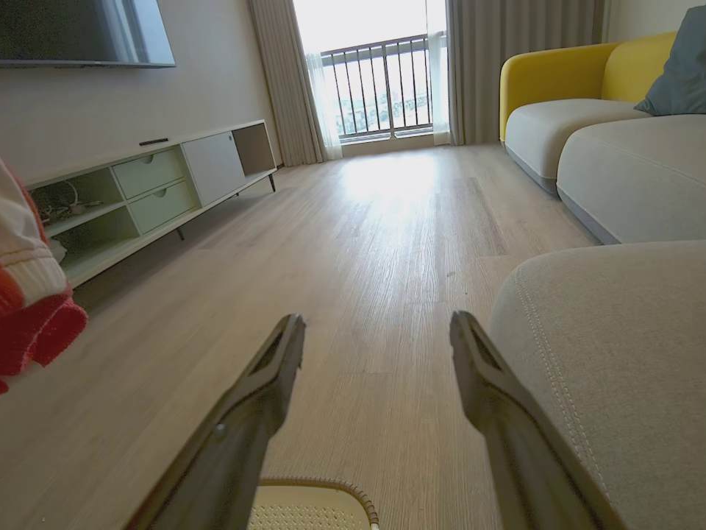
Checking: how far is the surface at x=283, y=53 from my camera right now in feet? around 10.4 feet
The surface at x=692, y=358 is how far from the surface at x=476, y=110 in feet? around 10.9 feet
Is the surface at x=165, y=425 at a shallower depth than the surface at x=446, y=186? yes
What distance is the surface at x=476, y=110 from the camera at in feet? around 10.3 feet
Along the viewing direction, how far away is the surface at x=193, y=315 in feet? around 4.1 feet
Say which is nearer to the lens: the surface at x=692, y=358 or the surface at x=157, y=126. the surface at x=692, y=358
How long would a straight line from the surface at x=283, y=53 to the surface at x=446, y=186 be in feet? around 6.8 feet
